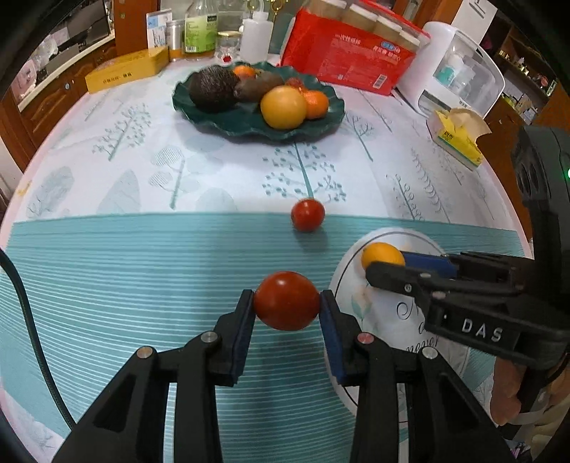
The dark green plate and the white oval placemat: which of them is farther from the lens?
The dark green plate.

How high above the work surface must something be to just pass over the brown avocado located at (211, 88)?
6 centimeters.

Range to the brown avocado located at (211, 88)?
19 centimeters.

